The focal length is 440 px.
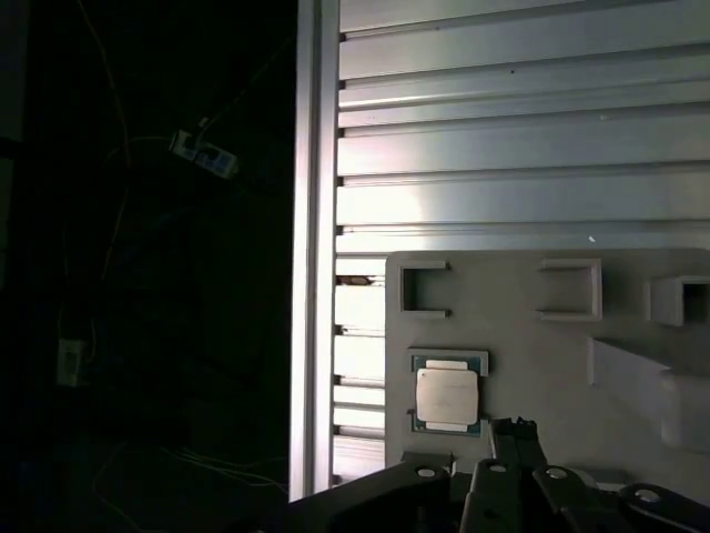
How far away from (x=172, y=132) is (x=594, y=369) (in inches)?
51.63

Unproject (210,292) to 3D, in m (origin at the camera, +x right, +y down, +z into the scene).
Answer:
(-0.404, 0.050, 1.243)

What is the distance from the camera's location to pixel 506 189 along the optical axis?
320mm

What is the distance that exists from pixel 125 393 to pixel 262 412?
0.449m

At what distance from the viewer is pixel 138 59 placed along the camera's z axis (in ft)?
4.371

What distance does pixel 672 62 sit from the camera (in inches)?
11.56

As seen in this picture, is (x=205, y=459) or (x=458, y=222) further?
(x=205, y=459)

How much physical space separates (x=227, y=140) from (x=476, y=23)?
3.421ft

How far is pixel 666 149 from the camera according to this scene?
11.54 inches

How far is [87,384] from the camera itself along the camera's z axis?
4.426 feet

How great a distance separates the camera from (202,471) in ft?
4.079

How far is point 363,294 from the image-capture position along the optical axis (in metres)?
0.345

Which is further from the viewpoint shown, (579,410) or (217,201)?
(217,201)

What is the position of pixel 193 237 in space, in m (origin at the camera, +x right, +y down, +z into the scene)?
(-0.459, -0.109, 1.263)

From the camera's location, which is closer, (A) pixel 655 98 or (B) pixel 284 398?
(A) pixel 655 98

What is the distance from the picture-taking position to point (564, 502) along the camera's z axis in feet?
0.317

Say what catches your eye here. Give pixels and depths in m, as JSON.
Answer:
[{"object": "ribbed aluminium counter", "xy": [499, 144], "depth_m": 0.323}, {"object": "grey fixture plate", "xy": [533, 344], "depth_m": 0.307}, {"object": "cpu", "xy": [447, 396], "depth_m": 0.308}]

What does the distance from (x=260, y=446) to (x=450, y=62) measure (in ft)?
3.681
